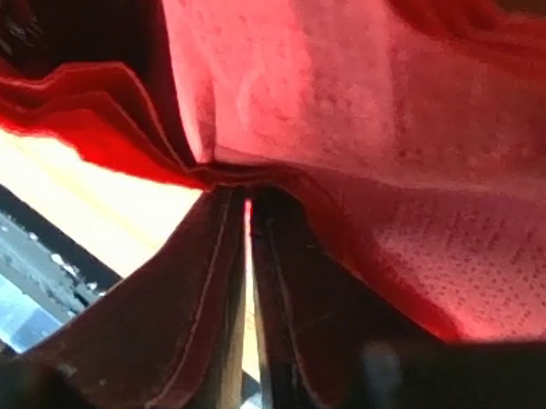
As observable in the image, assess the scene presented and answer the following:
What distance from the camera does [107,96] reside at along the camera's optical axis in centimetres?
13.2

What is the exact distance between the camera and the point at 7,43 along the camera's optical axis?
14.1cm

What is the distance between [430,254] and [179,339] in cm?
4.3

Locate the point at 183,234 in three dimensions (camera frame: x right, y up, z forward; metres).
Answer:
(-0.012, -0.004, 0.117)

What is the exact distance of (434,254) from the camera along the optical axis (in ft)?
0.379

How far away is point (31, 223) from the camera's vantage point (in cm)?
33.3

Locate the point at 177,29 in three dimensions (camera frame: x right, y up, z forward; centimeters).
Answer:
(-1.2, 2.2, 10.8)

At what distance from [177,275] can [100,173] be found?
0.114 meters

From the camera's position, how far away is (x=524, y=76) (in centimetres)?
7.6

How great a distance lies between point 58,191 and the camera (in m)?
0.253

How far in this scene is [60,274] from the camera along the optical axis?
0.349m

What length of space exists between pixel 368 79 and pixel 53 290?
32.0cm

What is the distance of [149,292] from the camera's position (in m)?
0.096

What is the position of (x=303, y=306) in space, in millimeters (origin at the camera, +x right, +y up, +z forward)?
(3, -10, 93)

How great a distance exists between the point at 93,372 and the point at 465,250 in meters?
0.052

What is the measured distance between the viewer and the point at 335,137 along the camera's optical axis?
101 millimetres
